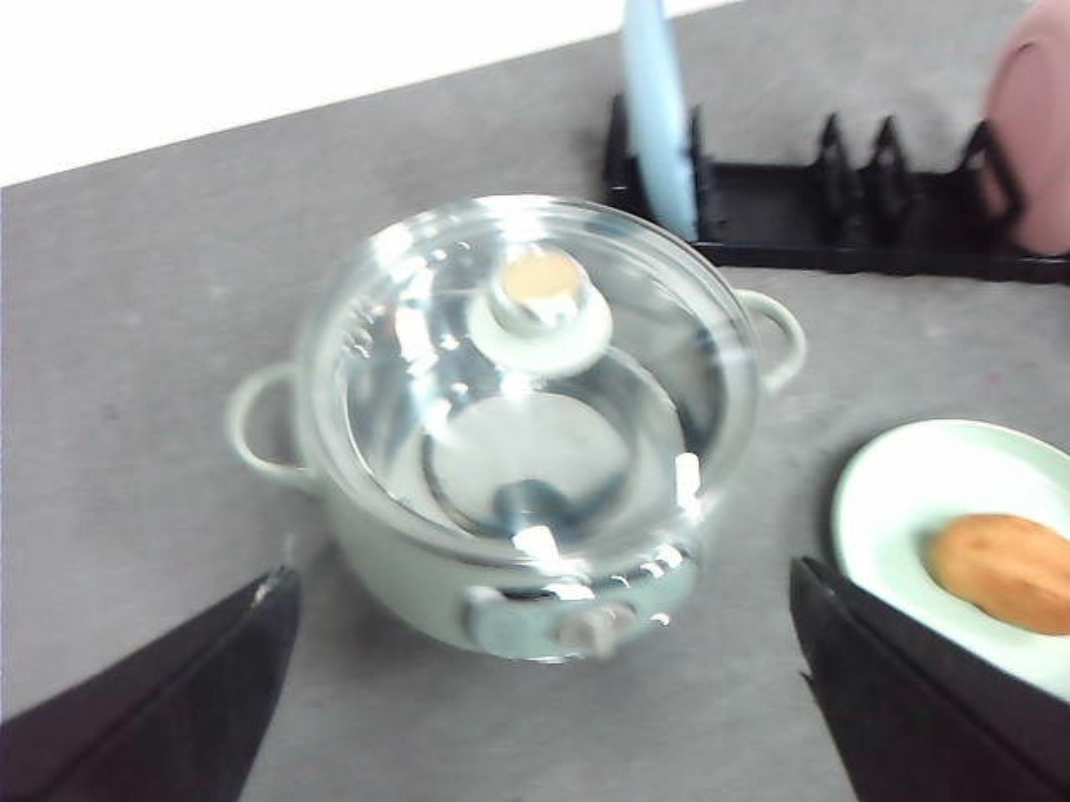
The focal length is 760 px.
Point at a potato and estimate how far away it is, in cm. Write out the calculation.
Pixel: (1005, 563)
Endpoints: (998, 515), (998, 619)
Size in the image = 619 - 515 = 104 px
True size: about 6.1 cm
Distance = focal length * true size / size in the image = 760 * 6.1 / 104 = 44.6 cm
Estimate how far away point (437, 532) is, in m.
0.340
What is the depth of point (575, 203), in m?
0.463
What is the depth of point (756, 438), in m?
0.544
